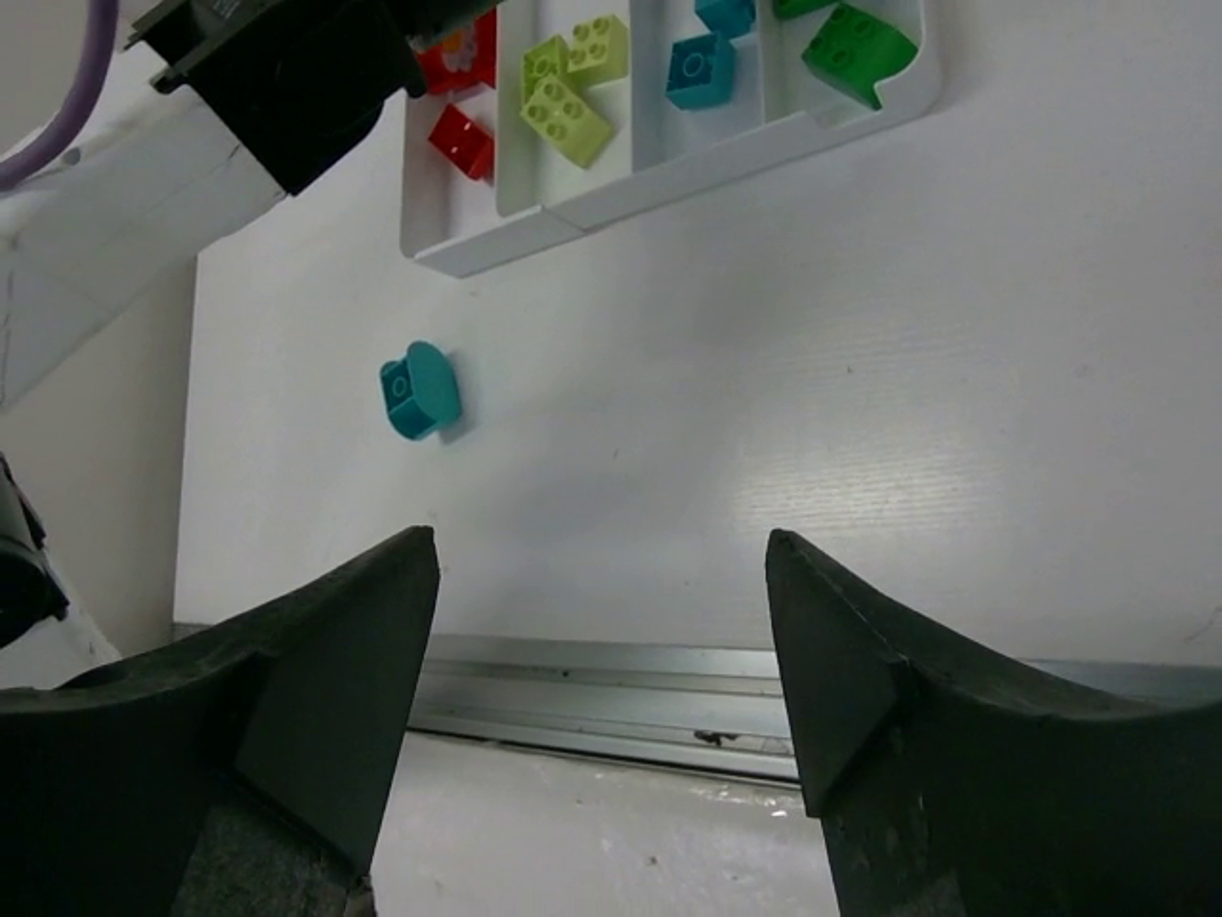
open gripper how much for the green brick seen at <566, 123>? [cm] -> 3.1 cm
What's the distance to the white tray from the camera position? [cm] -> 41.5 cm
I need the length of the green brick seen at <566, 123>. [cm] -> 5.2 cm
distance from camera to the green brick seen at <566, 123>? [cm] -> 45.6 cm
